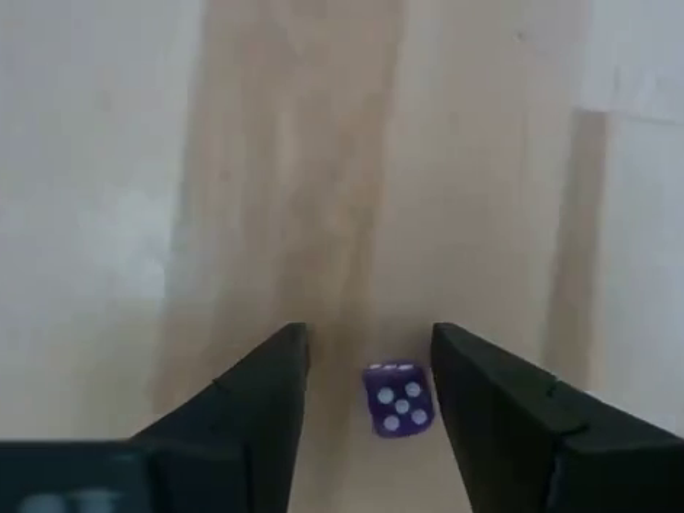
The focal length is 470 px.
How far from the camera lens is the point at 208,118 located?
0.354ft

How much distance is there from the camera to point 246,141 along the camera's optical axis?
10.8 cm

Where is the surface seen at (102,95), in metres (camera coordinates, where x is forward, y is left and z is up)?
(0.106, 0.055, 0.037)

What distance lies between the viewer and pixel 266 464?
0.066 metres

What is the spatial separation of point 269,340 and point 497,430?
4.5 cm

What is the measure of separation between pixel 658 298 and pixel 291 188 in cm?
9.2

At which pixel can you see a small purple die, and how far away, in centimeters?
[398,398], 10.3 centimeters

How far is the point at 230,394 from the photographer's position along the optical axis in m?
0.069

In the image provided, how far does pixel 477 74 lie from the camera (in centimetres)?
11.1

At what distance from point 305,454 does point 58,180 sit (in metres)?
0.085

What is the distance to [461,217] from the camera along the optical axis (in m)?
0.111

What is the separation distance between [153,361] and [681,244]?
5.06 inches

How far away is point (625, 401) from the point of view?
11.3 centimetres

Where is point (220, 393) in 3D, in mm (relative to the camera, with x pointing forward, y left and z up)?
(70, 18, -21)

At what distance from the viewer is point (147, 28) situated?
0.107 metres
